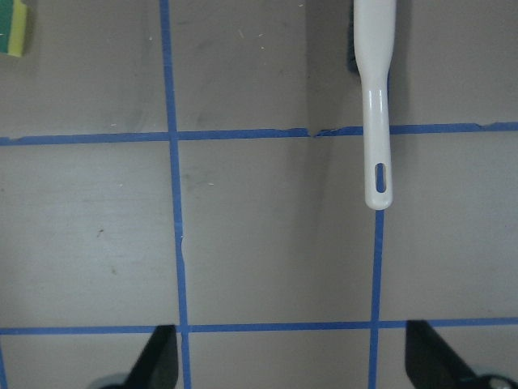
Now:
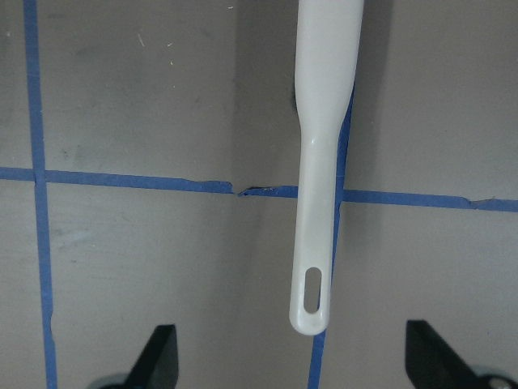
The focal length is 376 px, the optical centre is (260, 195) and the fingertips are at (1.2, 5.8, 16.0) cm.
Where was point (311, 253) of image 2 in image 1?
[377, 155]
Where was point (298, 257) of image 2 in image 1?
[368, 159]
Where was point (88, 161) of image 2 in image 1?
[207, 123]
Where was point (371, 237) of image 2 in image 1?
[411, 158]
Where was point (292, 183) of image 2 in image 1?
[351, 124]
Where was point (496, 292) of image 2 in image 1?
[507, 193]
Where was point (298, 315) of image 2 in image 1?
[372, 196]
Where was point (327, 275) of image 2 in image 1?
[390, 168]
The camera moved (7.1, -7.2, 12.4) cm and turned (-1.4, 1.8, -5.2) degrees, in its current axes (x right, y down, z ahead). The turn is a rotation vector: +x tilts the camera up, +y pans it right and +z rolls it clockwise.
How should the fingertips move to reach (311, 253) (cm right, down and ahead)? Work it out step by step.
Same point in image 1: (377, 155)
Lens distortion: small
Without the rotation = (377, 155) rotated by (1.4, -1.8, 5.2) degrees = (368, 156)
Shift in y = 156 - 253 = -97 px
Pixels from centre = 156 - 195 = -39 px
Depth = (focal length * move down - pixels from centre * move ahead) / shift = (376 * (-7.2) - (-39) * 12.4) / (-97) = (-2707.2 - (-483.6)) / (-97) = -2223.6 / (-97) = 22.9 cm
Right of the camera = (x - centre x) * depth / focal length = (311 - 260) * 22.9 / 376 = 3.1 cm
Down from the camera = (y - centre y) * depth / focal length = (253 - 195) * 22.9 / 376 = 3.5 cm
Offset = (right, down, depth) - fingertips = (3.1, 3.5, 22.9) - (1.2, 5.8, 16.0) = (1.9, -2.3, 6.9) cm
If I closed now, would that point be between the fingertips? no
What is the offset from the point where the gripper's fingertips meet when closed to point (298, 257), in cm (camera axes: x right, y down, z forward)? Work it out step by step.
Same point in image 1: (368, 159)
Lens distortion: small
Without the rotation = (368, 159) rotated by (1.4, -1.8, 5.2) degrees = (359, 159)
Shift in y = 159 - 257 = -98 px
Pixels from centre = 159 - 195 = -36 px
Depth = (focal length * move down - pixels from centre * move ahead) / shift = (376 * (-7.2) - (-36) * 12.4) / (-98) = (-2707.2 - (-446.4)) / (-98) = -2260.8 / (-98) = 23.1 cm
Right of the camera = (x - centre x) * depth / focal length = (298 - 260) * 23.1 / 376 = 2.3 cm
Down from the camera = (y - centre y) * depth / focal length = (257 - 195) * 23.1 / 376 = 3.8 cm
Offset = (right, down, depth) - fingertips = (2.3, 3.8, 23.1) - (1.2, 5.8, 16.0) = (1.1, -2.0, 7.1) cm
If I closed now, would that point be between the fingertips? no
